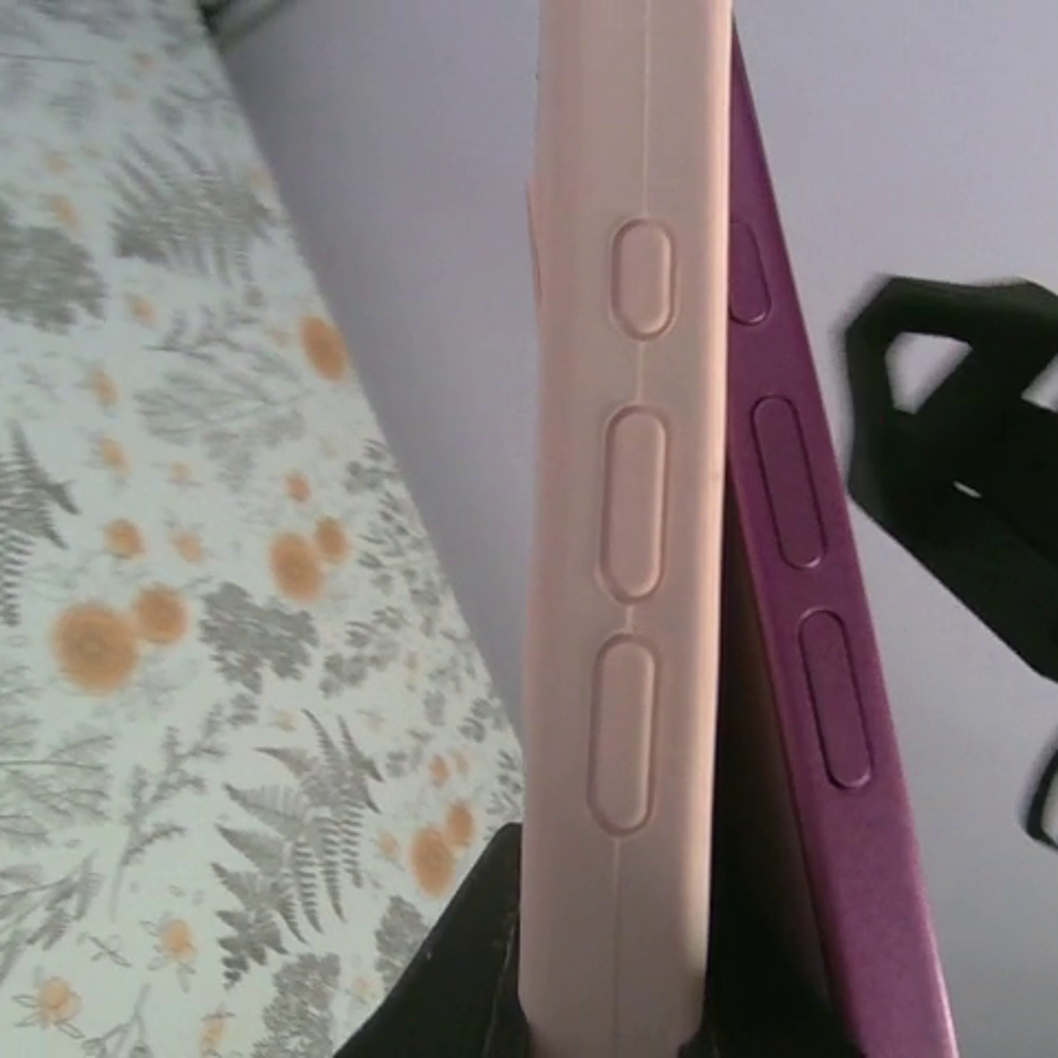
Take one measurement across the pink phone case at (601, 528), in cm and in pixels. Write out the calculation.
Actual span: about 1.2 cm
Opposite edges: (535, 527), (722, 530)
Span in the image = sqrt((722 - 535)^2 + (530 - 527)^2) = 187 px
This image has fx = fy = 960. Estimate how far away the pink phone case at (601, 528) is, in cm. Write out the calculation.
Distance = focal length * actual span / span in the image = 960 * 1.2 / 187 = 6.2 cm
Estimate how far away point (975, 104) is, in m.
0.57
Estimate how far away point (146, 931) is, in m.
0.40
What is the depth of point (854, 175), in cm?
60.3
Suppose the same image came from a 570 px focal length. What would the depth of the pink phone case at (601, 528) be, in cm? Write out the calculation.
Distance = focal length * actual span / span in the image = 570 * 1.2 / 187 = 3.7 cm
